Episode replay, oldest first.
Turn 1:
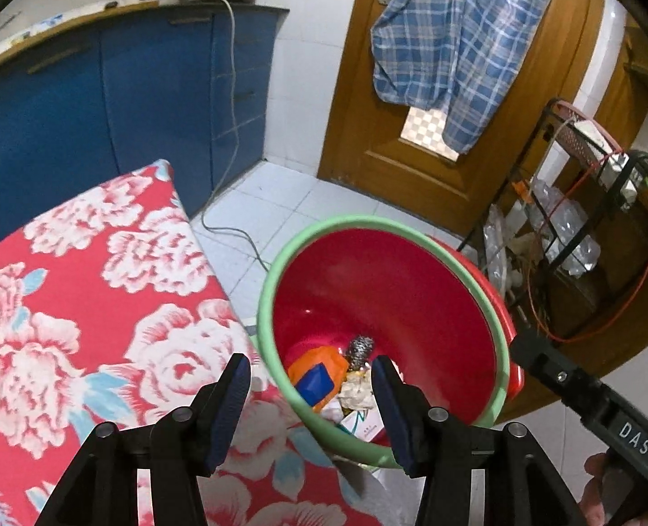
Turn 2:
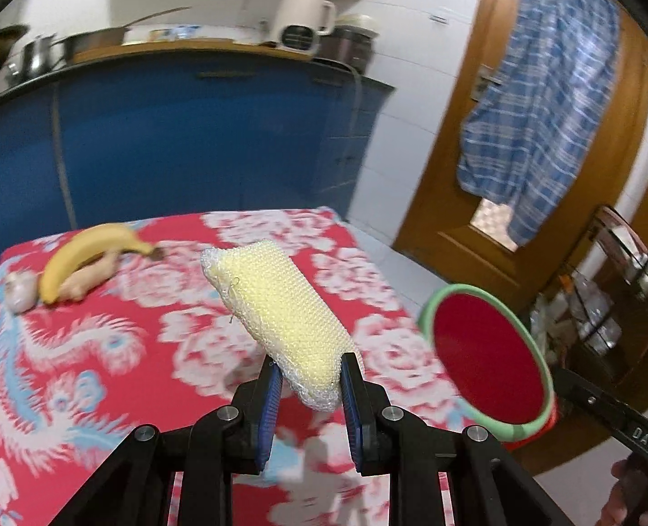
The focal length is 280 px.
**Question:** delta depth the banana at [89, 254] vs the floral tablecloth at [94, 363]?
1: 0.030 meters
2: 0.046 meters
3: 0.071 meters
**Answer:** 3: 0.071 meters

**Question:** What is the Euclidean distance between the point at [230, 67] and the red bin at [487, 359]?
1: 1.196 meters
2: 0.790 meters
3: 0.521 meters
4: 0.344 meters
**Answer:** 2: 0.790 meters

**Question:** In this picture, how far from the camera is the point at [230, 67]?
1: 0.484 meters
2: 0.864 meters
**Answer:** 1: 0.484 meters

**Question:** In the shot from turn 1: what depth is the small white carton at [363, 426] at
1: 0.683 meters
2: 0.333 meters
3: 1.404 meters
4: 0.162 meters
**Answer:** 2: 0.333 meters

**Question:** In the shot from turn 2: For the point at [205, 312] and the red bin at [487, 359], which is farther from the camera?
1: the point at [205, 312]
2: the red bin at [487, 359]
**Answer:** 2: the red bin at [487, 359]

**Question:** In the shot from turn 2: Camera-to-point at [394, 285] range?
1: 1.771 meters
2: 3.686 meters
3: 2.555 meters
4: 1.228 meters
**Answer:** 4: 1.228 meters

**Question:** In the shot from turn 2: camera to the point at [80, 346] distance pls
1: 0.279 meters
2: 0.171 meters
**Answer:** 2: 0.171 meters

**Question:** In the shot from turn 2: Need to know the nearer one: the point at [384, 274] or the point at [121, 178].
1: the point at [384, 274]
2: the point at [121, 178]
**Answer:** 2: the point at [121, 178]

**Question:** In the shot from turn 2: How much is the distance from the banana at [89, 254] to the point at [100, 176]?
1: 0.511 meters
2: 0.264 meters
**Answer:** 2: 0.264 meters

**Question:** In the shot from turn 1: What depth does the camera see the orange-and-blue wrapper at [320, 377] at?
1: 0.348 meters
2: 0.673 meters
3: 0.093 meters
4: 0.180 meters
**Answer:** 1: 0.348 meters

